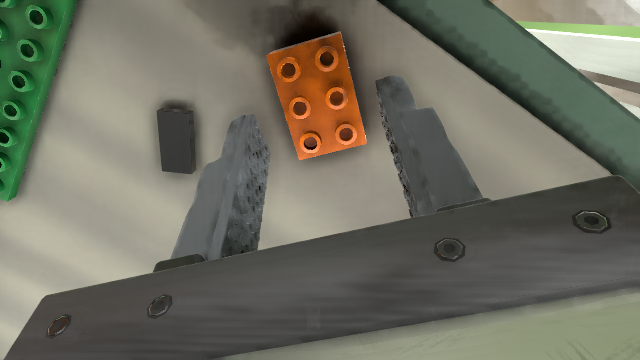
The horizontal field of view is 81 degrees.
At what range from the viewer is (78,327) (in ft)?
0.22

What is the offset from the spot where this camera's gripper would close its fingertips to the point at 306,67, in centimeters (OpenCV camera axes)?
(-0.5, -2.2, 0.5)

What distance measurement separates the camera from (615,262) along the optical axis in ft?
0.17

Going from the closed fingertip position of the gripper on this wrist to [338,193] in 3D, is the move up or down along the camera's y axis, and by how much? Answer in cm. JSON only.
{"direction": "down", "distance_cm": 3.2}

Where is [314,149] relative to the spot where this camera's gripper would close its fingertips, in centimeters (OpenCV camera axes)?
(-0.2, 1.1, 1.5)

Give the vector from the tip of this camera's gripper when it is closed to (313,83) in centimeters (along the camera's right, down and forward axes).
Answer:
(-0.3, -1.6, 0.7)

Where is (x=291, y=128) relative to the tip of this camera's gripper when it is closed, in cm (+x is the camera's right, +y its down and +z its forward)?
(-1.2, 0.2, 1.6)

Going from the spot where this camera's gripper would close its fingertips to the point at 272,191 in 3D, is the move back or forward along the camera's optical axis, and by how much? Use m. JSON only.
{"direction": "forward", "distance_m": 0.050}

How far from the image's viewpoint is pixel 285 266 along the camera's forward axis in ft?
0.21

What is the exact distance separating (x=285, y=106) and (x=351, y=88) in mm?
29

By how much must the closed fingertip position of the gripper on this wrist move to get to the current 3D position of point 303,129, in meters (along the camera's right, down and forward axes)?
(-0.007, 0.002, 0.016)

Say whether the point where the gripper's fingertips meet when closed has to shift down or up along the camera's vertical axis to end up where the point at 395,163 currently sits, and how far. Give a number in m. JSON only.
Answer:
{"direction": "down", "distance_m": 0.019}

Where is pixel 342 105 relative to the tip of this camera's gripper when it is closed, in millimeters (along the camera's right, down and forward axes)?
(10, -6, 6)

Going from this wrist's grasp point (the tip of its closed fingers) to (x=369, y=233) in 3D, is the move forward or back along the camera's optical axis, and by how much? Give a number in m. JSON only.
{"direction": "back", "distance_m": 0.085}

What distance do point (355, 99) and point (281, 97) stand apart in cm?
3.2

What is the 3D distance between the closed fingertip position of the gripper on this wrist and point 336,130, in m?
0.01

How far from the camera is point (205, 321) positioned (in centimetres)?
6.1

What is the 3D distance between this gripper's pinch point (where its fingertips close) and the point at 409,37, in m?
0.06

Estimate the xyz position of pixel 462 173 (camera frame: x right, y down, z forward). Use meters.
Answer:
(0.034, -0.002, 0.089)

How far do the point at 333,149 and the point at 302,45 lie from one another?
0.05 m
